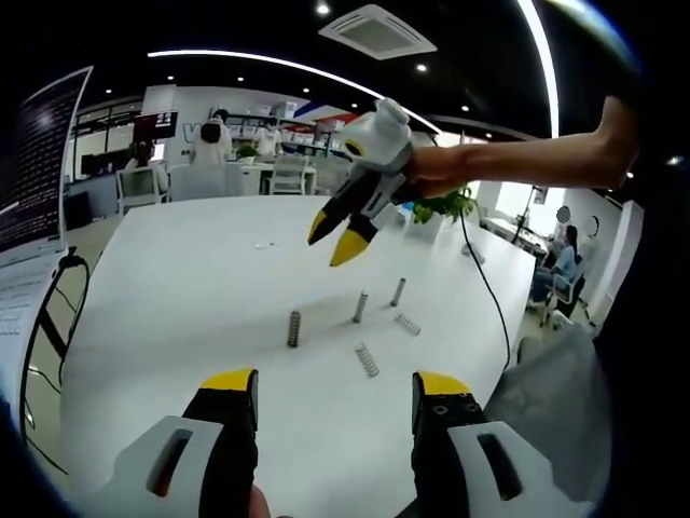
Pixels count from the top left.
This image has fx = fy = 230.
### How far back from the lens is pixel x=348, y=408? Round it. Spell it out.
twenty-three centimetres

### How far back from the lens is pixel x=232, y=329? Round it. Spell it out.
thirty centimetres

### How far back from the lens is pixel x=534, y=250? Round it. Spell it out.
two hundred twenty-five centimetres

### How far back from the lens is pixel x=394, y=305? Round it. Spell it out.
forty-four centimetres

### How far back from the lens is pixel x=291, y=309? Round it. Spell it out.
thirty-eight centimetres

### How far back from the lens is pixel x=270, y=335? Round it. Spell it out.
thirty-one centimetres

